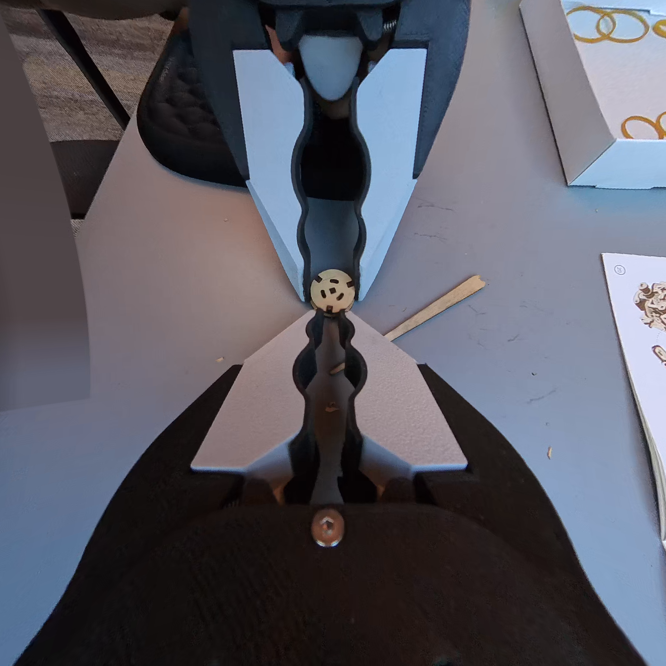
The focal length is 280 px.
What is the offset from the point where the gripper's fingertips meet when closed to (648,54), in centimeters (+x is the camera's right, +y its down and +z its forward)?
(25.4, -20.9, 7.0)

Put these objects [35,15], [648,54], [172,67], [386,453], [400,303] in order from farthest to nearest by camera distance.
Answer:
[35,15] → [648,54] → [172,67] → [400,303] → [386,453]

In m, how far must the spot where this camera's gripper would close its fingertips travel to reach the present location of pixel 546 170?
0.181

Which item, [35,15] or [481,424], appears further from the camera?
[35,15]

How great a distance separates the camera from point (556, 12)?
0.192 m

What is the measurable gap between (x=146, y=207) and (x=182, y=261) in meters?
0.047

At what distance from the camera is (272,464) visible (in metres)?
0.067

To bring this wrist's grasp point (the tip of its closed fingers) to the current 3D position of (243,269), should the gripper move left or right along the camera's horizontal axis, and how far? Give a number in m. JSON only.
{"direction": "left", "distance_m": 0.052}

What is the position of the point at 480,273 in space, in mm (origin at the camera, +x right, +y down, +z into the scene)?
(89, -36, 169)

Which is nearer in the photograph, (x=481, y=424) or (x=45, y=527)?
(x=481, y=424)

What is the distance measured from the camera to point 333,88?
126 millimetres

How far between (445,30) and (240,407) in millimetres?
142

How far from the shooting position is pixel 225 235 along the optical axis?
17.2 cm

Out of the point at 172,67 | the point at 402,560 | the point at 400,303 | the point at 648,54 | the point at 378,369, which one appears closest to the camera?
the point at 402,560

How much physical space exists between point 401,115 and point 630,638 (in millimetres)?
241

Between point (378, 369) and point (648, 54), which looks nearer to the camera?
point (378, 369)

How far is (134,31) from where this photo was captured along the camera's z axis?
4.148ft

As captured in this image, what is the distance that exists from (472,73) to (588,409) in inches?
9.89

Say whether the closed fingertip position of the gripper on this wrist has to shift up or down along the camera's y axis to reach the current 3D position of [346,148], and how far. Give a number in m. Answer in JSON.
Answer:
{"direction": "up", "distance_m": 0.101}

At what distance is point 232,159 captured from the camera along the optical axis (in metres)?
0.168

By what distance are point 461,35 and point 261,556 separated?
159 mm

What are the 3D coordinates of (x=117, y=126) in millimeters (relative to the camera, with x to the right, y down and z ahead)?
(-855, -822, 1110)

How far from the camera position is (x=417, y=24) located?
3.76 inches

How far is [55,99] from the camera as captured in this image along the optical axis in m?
1.139

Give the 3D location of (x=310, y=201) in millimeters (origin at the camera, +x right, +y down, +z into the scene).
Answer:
(-15, -85, 180)

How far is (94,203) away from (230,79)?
13.4 centimetres

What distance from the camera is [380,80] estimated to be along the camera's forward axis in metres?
0.103
